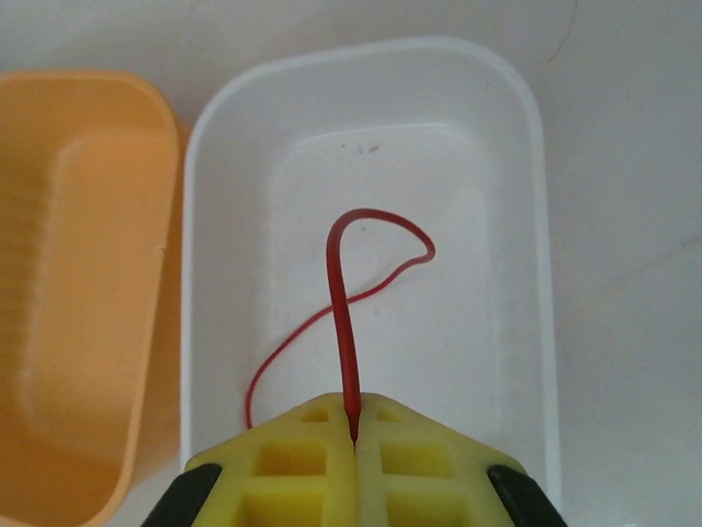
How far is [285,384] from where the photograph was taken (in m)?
0.252

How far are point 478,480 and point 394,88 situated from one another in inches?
7.29

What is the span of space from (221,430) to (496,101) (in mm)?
222

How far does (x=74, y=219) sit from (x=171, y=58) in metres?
0.131

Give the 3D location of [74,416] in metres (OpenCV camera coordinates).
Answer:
(-0.186, 0.104, 0.289)

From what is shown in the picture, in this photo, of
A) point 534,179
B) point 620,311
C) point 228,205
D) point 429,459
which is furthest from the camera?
point 228,205

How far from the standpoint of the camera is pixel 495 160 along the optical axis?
0.219 meters

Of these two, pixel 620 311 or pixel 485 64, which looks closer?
pixel 485 64

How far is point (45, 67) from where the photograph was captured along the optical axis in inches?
12.73

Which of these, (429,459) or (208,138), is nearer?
(429,459)

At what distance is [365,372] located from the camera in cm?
24.2

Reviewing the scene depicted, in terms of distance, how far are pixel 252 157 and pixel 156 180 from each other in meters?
0.080

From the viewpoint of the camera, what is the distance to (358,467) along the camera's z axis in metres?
0.064

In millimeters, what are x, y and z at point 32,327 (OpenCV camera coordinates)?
(-223, 45, 300)

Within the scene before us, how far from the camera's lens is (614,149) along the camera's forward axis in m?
0.220

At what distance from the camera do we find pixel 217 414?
24.2 cm

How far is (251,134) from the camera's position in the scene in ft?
0.772
